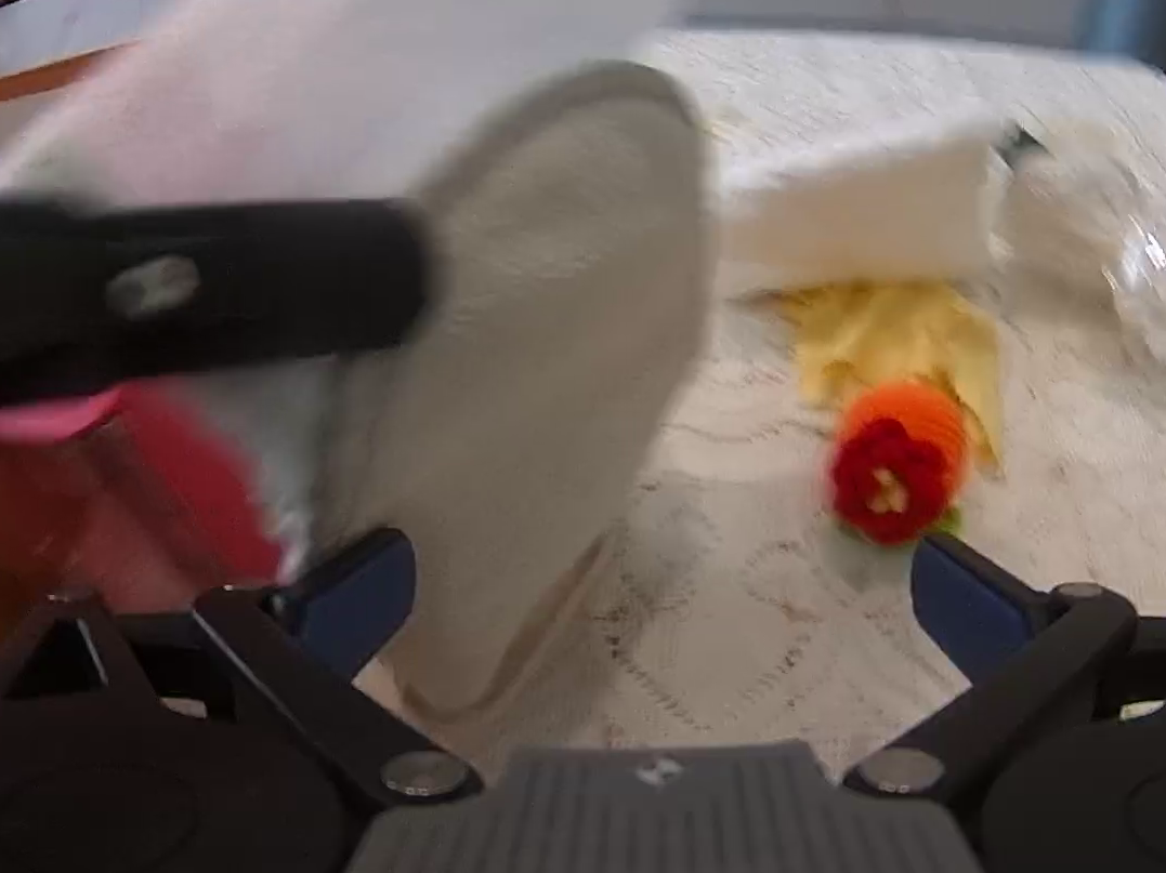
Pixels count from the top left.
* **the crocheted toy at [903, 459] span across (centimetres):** 3.7
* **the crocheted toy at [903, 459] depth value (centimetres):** 20.9
